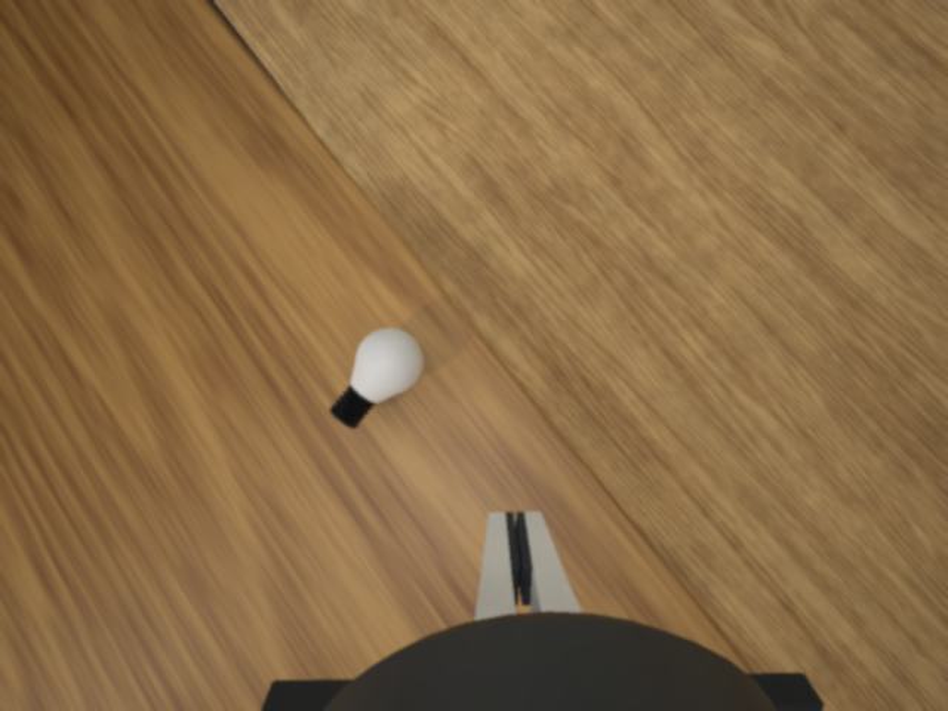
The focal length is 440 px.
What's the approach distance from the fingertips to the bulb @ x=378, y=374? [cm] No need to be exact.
5
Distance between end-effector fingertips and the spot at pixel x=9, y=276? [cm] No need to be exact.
28
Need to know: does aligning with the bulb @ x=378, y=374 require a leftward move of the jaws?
yes
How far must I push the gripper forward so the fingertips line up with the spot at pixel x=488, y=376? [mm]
73
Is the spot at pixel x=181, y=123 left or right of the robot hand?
left
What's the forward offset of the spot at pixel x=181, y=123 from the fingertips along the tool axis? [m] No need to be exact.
0.15
